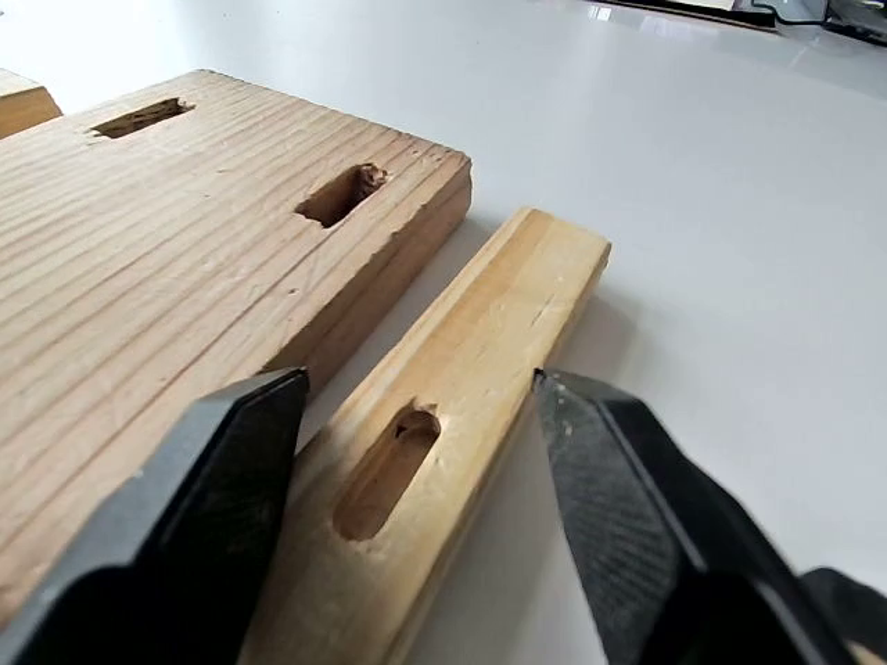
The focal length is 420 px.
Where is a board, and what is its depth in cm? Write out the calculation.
Location: (390, 481)
Edge pixels: (340, 408), (485, 483)
Apparent span = sqrt((485 - 340)^2 + (483 - 408)^2) = 163 px
Real span: about 3.6 cm
Distance = focal length * real span / apparent span = 420 * 3.6 / 163 = 9.3 cm
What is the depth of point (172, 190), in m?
0.127
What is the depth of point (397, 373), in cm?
10.2
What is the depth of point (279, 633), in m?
0.068
